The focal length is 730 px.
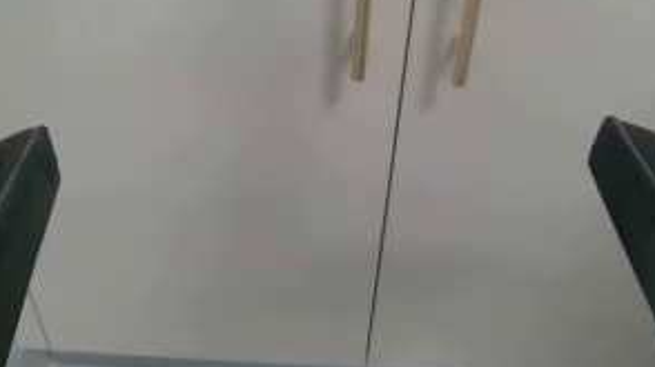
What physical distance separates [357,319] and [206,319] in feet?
0.562

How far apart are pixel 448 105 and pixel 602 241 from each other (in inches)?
8.94

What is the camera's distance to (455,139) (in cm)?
62.6

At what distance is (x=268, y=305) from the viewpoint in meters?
0.797

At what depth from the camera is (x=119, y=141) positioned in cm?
63.6

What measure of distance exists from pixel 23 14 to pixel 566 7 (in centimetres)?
41.2

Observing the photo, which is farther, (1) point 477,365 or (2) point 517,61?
(1) point 477,365

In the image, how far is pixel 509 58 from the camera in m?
0.569

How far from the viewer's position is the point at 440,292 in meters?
0.772

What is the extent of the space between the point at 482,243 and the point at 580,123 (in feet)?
0.529

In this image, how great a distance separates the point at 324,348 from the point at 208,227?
0.231m

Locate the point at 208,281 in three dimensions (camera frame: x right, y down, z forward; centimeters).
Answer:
(-13.0, 10.5, 76.9)

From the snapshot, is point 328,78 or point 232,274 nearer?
point 328,78

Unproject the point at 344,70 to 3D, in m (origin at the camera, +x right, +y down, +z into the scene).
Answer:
(0.011, -0.091, 0.580)

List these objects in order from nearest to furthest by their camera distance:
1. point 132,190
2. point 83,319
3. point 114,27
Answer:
point 114,27 < point 132,190 < point 83,319

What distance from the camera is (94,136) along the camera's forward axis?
635mm

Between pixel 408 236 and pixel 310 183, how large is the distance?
11.7 cm

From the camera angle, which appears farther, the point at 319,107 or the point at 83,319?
the point at 83,319

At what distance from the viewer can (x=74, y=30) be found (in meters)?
0.559

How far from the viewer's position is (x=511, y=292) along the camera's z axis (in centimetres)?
76.7

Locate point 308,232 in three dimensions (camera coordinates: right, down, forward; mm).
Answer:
(-21, 48, 713)

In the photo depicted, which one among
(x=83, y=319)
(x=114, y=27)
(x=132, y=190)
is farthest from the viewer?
(x=83, y=319)

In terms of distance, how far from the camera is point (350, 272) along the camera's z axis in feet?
2.473
